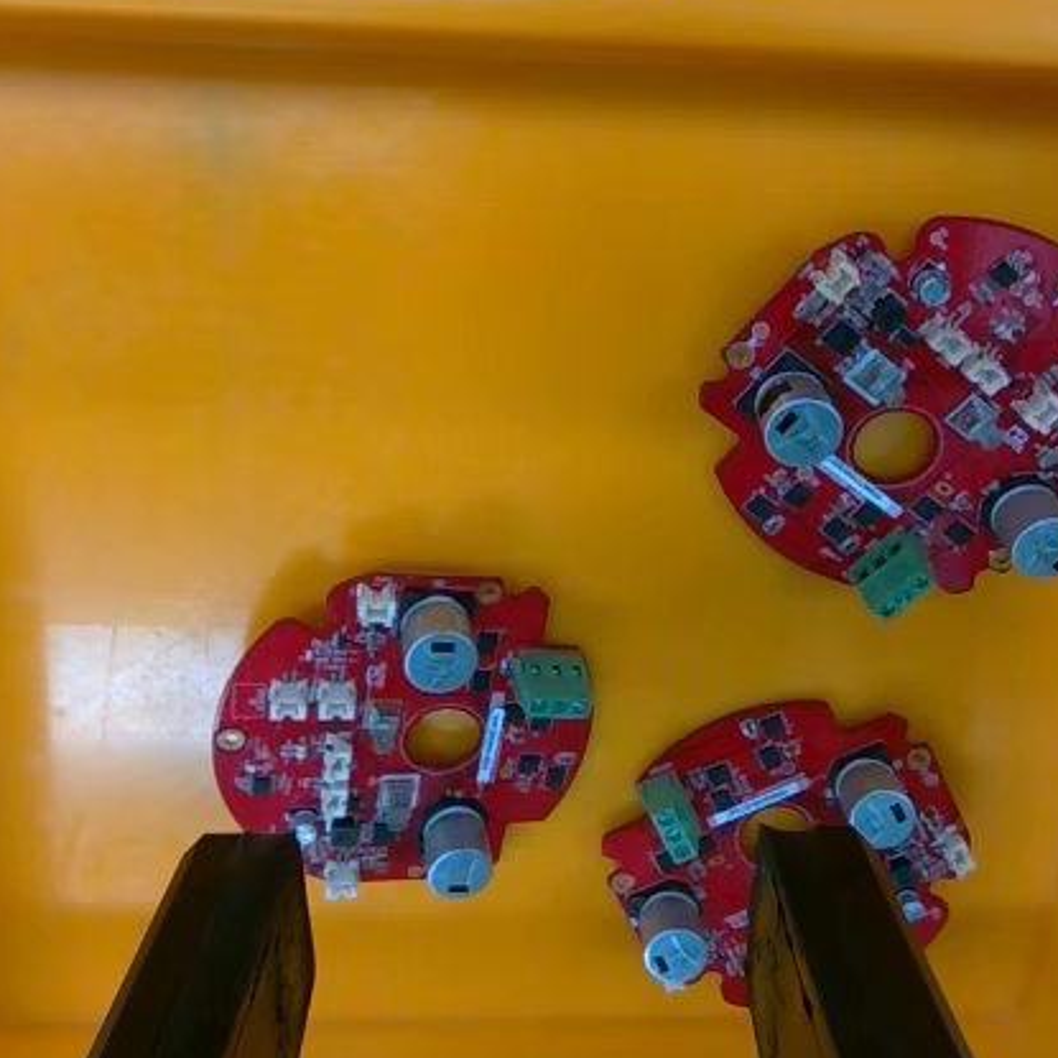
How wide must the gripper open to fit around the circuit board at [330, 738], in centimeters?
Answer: 9.3 cm
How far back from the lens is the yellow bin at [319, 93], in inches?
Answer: Estimated at 7.8 in.
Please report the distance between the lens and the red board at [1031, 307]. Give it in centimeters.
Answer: The depth is 20.7 cm.
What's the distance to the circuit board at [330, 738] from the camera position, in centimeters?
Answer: Maybe 23.8 cm.
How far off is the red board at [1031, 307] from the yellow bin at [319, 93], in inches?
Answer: About 6.0 in, straight-line.
